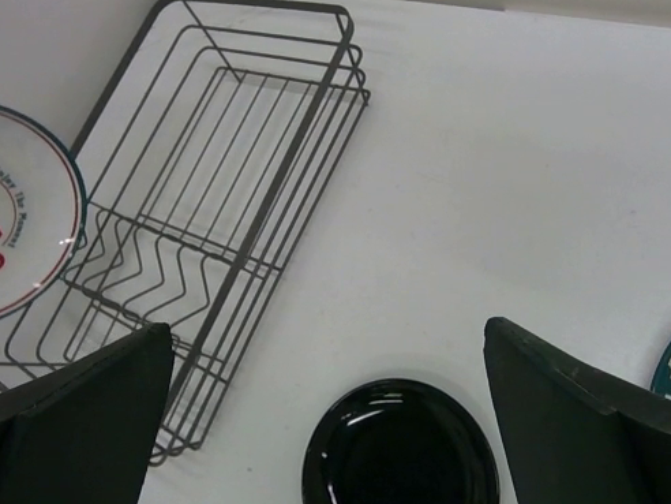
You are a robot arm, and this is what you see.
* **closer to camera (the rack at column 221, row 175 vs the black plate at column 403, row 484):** the black plate
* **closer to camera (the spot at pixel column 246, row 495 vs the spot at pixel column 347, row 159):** the spot at pixel column 246, row 495
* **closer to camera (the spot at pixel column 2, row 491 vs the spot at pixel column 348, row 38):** the spot at pixel column 2, row 491
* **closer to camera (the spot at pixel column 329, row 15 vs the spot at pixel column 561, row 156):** the spot at pixel column 561, row 156
